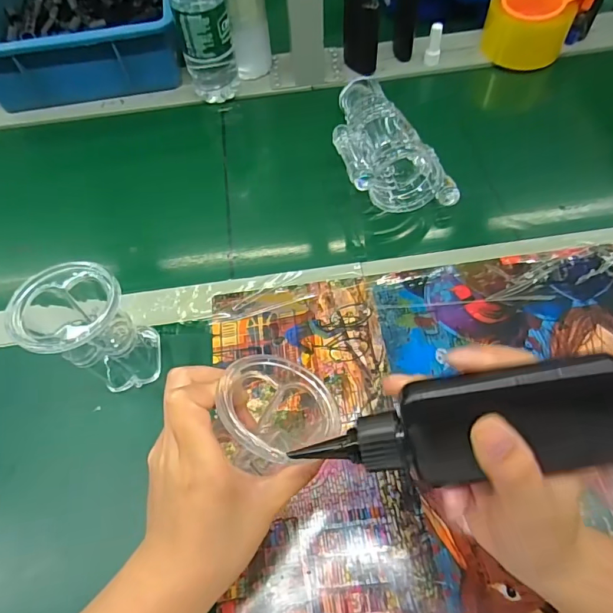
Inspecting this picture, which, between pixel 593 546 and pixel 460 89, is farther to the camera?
pixel 460 89

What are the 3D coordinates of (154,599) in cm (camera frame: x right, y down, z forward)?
(-8.0, 15.4, 23.7)

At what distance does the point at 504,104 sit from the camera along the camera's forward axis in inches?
26.78

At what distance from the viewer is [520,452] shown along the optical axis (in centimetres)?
18.3

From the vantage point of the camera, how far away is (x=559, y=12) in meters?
0.566

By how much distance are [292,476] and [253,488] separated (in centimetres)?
2.3

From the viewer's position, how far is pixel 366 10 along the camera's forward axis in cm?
55.9

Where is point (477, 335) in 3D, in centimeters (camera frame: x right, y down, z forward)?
(15.6, 2.6, 40.9)

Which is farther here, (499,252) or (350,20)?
(350,20)

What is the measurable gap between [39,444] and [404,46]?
648mm

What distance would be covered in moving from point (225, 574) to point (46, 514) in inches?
8.09

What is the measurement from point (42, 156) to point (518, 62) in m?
0.732

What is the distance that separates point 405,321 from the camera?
41.9cm

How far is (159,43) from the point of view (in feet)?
1.866

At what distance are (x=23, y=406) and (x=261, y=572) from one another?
0.254 metres

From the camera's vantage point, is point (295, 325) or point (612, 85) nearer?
point (295, 325)

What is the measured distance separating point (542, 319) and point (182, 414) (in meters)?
0.339

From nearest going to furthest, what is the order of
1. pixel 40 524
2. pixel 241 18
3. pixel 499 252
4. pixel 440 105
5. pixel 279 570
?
pixel 279 570, pixel 40 524, pixel 499 252, pixel 241 18, pixel 440 105

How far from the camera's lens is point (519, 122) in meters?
0.730

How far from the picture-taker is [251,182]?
0.759m

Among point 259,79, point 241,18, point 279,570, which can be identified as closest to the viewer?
point 279,570

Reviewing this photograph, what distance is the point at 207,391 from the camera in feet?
0.770

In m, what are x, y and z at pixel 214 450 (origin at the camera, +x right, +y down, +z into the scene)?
(-0.047, 0.073, 0.228)
